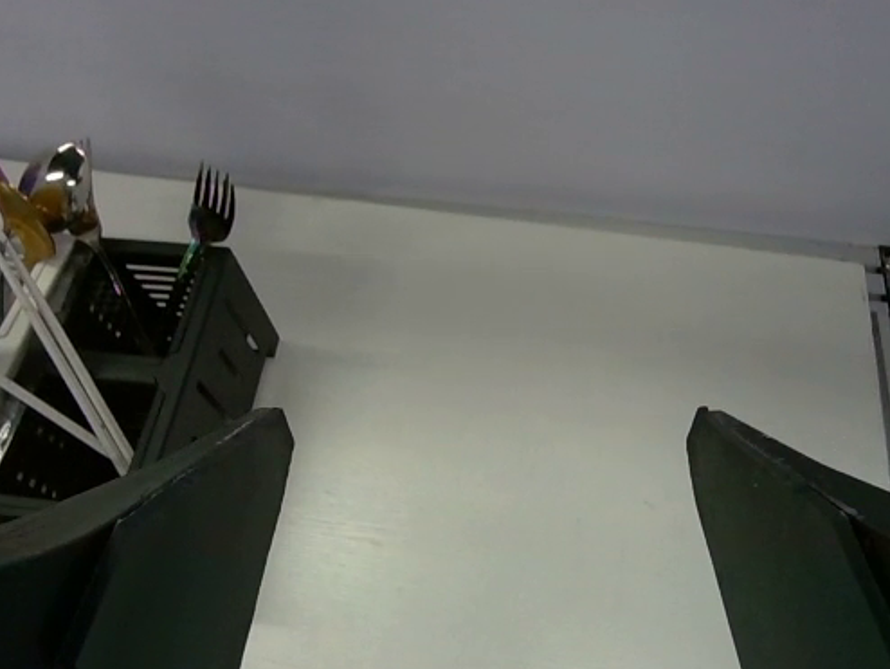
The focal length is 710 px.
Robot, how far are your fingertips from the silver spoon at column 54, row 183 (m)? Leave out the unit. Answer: 0.419
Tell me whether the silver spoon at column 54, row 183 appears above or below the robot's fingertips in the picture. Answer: above
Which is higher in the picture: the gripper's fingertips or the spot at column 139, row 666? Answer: the gripper's fingertips
